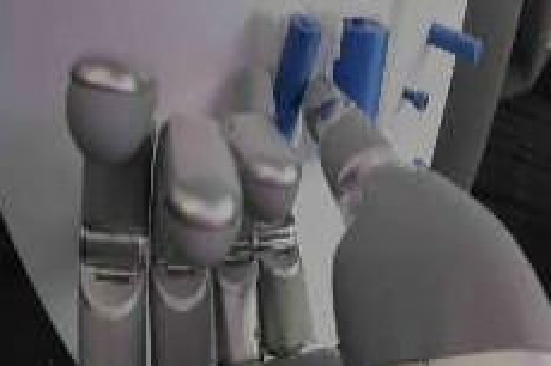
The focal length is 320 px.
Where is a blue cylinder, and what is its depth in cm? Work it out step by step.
Location: (358, 70)
Endpoints: (337, 62), (384, 70)
Size in pixels = sqrt((384 - 337)^2 + (70 - 62)^2) = 48 px
Real size ≈ 2.4 cm
Depth = focal length * real size / size in pixels = 320 * 2.4 / 48 = 16.0 cm
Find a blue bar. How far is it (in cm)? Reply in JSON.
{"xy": [470, 49], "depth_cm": 22.1}
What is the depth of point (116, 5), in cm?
9.0
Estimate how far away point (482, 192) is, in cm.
154.2
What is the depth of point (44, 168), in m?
0.089
